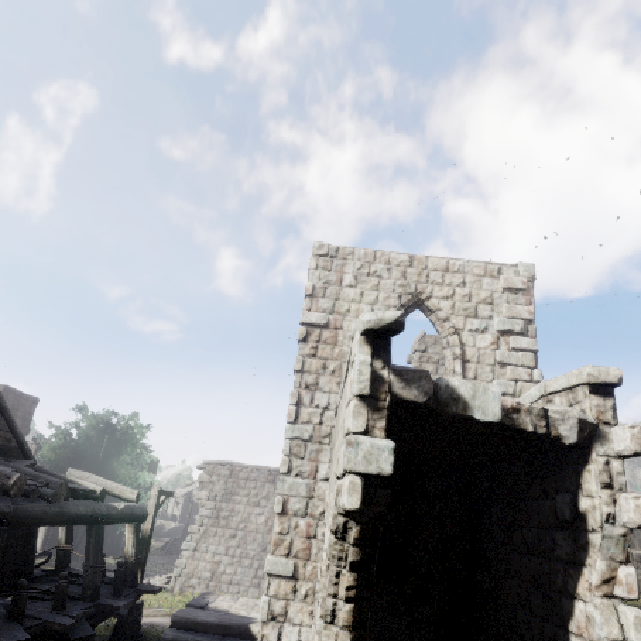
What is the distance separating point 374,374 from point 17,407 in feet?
102

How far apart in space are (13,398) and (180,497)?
53.1 meters

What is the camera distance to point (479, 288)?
12176mm

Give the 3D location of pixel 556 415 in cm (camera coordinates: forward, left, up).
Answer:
(594, -311, -127)

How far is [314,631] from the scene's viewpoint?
745cm

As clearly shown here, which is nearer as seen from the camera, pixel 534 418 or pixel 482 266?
pixel 534 418

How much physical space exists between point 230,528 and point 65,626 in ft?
48.1

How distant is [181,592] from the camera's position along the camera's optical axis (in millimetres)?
21602

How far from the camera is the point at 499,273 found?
12368 millimetres

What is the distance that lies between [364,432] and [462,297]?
8097 mm

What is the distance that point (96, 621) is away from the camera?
10.7m

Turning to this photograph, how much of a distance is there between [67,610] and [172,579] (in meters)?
13.7

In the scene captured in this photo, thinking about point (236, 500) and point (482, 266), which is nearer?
point (482, 266)

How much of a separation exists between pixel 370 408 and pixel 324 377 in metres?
6.17

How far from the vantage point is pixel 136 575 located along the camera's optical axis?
13219mm

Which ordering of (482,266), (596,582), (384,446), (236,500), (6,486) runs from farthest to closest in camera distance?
(236,500) > (482,266) > (6,486) > (596,582) > (384,446)

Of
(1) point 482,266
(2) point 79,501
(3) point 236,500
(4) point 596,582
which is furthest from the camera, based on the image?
(3) point 236,500

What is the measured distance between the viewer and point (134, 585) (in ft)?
43.0

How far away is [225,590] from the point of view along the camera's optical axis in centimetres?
2161

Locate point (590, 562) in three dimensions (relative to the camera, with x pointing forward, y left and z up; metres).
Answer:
(5.57, -3.38, -3.03)

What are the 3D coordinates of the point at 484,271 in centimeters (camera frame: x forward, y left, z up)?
(1238, -445, 127)

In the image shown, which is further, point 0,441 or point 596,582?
point 0,441

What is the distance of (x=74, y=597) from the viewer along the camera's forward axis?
1087 centimetres
